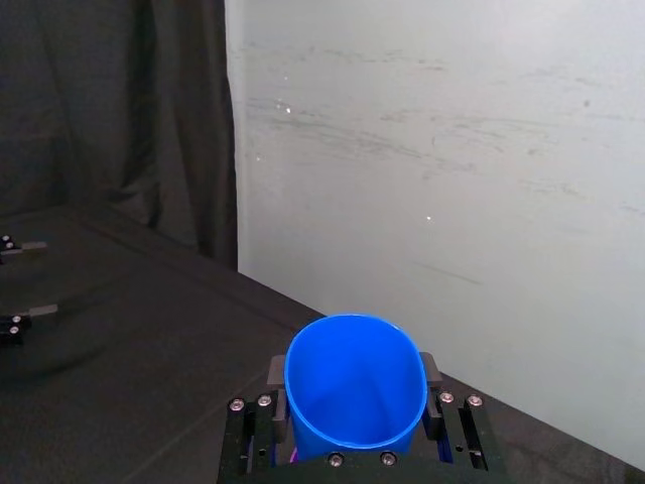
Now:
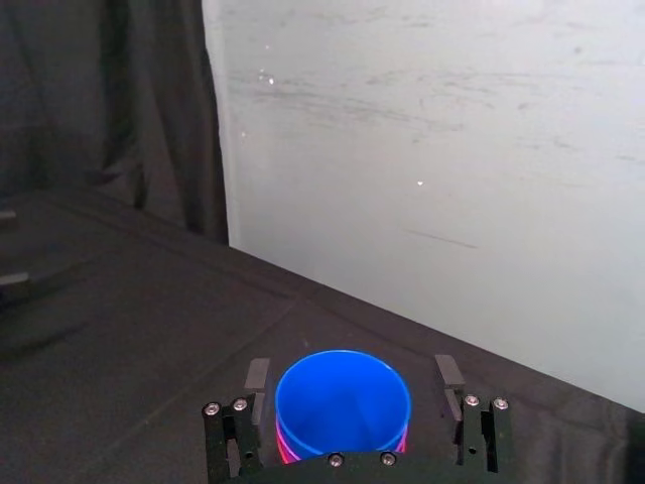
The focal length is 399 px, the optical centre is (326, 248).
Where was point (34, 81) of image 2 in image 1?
[63, 103]
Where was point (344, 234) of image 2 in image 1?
[352, 261]
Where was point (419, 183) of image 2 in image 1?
[428, 218]
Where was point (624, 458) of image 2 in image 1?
out of view
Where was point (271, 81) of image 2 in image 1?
[288, 110]
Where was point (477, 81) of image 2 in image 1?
[488, 125]
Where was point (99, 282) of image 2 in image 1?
[116, 306]
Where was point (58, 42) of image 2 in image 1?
[88, 68]
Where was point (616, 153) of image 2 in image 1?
[621, 203]
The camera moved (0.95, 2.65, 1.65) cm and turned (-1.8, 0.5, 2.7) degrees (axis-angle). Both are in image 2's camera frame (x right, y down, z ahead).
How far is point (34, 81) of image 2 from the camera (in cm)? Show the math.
In image 1: (63, 103)
Lens distortion: small
With the camera's turn undone = (63, 103) rotated by (1.8, -0.5, -2.7) degrees = (48, 101)
Parallax in y = 101 - 81 = 20 px
Pixels from centre = 101 - 248 = -147 px
Depth = (focal length × move down - pixels from centre × move ahead) / parallax = (399 × 2.65 - (-147) × 1.65) / 20 = (1057.35 - (-242.55)) / 20 = 1299.9 / 20 = 65.0 cm
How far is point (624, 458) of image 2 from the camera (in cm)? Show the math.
In image 1: out of view, so can't triangulate
Depth by eye ≈ 27.4 cm
